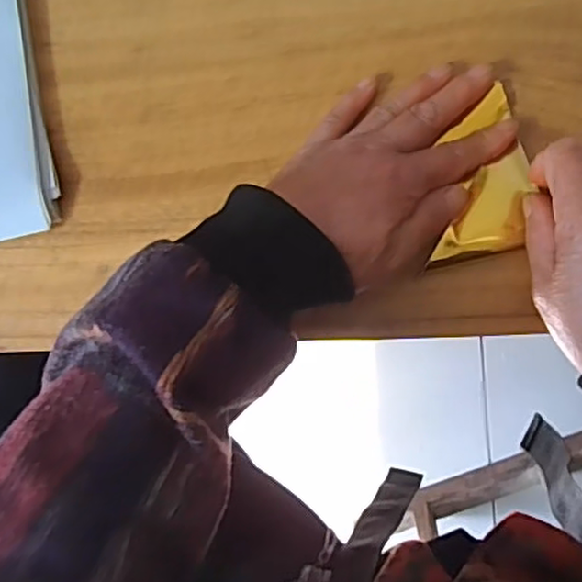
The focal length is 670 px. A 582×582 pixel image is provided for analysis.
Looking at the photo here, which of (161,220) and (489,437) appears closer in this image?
(161,220)

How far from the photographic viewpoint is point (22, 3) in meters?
0.404

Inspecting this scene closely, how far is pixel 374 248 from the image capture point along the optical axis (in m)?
0.300

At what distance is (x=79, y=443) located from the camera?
266 millimetres

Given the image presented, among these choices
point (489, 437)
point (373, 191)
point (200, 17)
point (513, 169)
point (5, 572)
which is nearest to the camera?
point (5, 572)

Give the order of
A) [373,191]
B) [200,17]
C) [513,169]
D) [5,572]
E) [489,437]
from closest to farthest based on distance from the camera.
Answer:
[5,572]
[373,191]
[513,169]
[200,17]
[489,437]

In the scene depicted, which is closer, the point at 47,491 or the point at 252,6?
the point at 47,491

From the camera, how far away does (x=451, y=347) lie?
0.810 meters

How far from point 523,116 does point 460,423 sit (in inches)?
20.85

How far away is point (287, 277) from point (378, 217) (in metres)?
0.052

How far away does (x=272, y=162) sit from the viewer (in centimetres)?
37.3

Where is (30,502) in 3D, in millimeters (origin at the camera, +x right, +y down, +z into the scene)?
(-90, 73, 255)

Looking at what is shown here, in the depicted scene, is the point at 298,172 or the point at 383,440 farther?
the point at 383,440

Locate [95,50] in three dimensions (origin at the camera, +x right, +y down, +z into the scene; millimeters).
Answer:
(-116, -146, 399)

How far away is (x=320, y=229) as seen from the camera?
0.297 metres

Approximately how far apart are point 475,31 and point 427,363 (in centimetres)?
52.8

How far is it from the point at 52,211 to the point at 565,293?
28.1 cm

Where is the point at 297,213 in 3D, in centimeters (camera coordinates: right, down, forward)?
(0.4, -3.5, 29.6)

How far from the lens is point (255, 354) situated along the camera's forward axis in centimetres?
28.5

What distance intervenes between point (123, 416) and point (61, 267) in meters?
0.161

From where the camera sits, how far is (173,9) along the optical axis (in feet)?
1.268

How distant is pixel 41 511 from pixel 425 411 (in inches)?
24.40

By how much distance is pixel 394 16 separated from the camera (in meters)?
0.359
